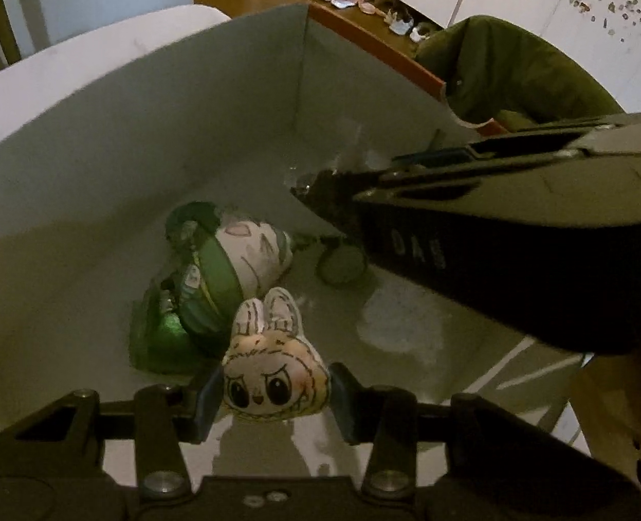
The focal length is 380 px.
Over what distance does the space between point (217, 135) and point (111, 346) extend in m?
0.137

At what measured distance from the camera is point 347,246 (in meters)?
0.233

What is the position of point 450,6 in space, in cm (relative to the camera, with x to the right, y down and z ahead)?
(65.5, -121.4, 146.7)

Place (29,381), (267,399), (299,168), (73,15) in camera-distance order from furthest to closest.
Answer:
(73,15) → (299,168) → (29,381) → (267,399)

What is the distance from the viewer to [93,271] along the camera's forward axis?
19.9 cm

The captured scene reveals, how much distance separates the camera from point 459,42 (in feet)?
1.623

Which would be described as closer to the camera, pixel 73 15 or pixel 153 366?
pixel 153 366

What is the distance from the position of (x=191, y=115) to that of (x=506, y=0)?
172.4cm

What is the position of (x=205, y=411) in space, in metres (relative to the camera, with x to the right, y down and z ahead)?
(-0.033, 0.044, 0.103)

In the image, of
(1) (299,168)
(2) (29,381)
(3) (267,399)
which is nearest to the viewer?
(3) (267,399)

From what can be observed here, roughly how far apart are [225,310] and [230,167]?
0.375 feet

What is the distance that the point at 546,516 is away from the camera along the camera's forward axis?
0.045 m

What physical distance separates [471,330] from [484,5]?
1.757m

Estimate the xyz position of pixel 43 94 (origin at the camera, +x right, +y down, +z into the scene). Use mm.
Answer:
(-249, -160, 261)

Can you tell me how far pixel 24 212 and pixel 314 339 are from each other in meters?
0.163

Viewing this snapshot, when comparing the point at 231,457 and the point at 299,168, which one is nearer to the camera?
the point at 231,457

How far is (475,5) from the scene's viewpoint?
135.8cm

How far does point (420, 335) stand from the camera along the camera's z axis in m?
0.215

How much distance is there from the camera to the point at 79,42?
301 millimetres

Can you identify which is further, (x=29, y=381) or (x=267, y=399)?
(x=29, y=381)

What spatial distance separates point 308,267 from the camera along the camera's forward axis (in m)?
0.225

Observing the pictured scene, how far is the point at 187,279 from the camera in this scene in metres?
0.175
